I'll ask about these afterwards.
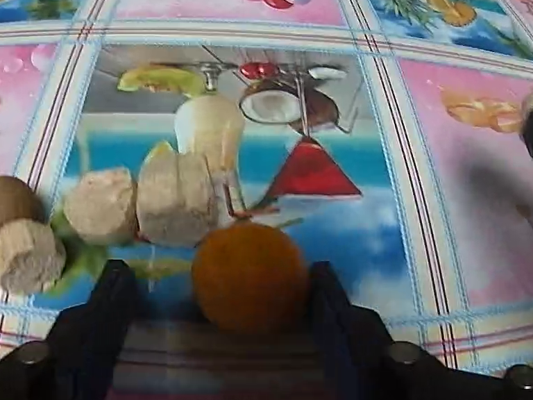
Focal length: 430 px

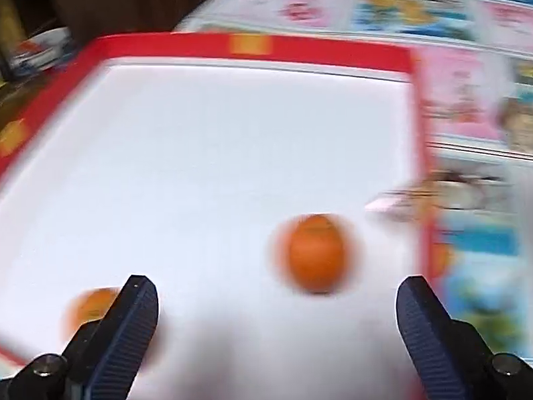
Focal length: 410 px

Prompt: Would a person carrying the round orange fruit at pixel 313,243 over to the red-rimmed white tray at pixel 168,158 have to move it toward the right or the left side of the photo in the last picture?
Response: Left.

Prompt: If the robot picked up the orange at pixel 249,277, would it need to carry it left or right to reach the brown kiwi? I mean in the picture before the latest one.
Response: Left.

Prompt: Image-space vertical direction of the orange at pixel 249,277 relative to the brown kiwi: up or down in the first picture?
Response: Down.

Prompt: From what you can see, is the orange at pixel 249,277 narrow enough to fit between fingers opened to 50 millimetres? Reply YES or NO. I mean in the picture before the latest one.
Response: YES.

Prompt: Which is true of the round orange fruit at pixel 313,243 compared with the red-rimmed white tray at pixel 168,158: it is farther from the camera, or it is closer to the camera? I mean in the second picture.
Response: Closer.

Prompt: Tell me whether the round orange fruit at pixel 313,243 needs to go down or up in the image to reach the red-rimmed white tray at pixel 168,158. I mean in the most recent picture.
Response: Up.

